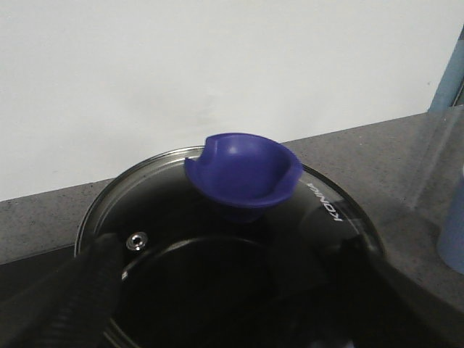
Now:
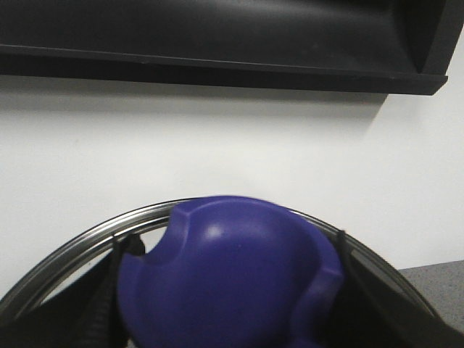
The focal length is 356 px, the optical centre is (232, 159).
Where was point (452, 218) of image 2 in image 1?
[370, 78]
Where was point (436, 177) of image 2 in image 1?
[355, 32]
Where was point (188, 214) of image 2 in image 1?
moved
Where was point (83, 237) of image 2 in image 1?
moved
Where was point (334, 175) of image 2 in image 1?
[251, 29]
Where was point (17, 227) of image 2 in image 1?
out of view
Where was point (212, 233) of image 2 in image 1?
moved
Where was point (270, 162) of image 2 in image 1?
[177, 13]
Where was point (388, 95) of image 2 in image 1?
out of view
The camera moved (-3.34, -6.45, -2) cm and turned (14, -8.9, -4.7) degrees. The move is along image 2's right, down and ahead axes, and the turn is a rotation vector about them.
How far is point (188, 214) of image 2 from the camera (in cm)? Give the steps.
In image 1: it moved, so can't triangulate
Estimated depth ≈ 11.1 cm
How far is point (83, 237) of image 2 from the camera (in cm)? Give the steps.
In image 1: it moved, so can't triangulate
Estimated depth ≈ 15.8 cm
